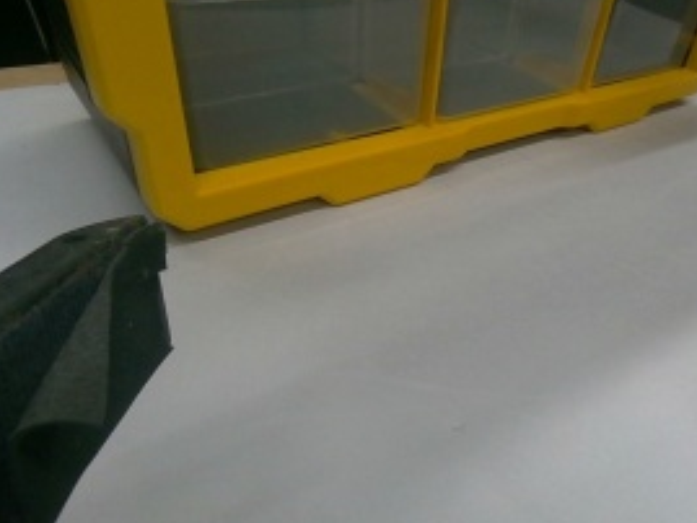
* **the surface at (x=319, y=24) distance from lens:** 9 in
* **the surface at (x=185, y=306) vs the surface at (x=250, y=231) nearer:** the surface at (x=185, y=306)
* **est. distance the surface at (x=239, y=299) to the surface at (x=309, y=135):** 3 in
